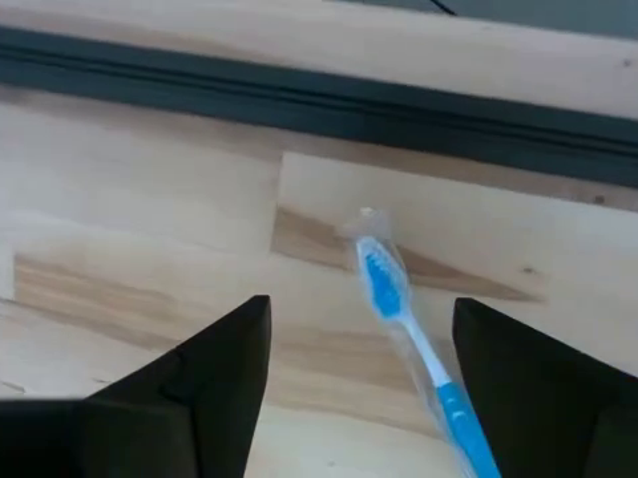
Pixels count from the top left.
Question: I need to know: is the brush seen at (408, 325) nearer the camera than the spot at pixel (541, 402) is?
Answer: no

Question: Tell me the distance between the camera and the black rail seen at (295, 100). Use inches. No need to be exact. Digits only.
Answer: 6

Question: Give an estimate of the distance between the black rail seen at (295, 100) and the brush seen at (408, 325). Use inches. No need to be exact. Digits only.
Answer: 4

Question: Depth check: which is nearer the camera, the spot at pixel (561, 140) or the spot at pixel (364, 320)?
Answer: spot at pixel (561, 140)

